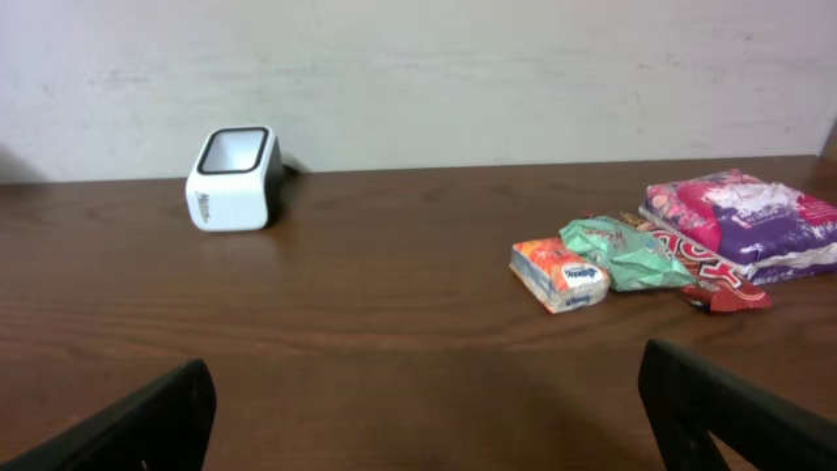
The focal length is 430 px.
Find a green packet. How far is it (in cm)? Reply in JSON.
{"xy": [621, 253], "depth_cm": 35.0}
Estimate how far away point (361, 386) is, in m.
0.29
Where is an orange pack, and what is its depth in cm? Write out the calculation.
Pixel: (560, 274)
Opposite edges: (513, 247), (595, 303)
Size in pixels = √((595 - 513)² + (303 - 247)²) = 99 px
Actual size ≈ 8.1 cm
Depth = focal length · actual size / size in pixels = 430 · 8.1 / 99 = 35.2 cm
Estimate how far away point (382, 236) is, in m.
0.46
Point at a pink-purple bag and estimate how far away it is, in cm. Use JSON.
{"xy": [739, 213], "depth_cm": 35.9}
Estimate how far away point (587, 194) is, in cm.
52.3
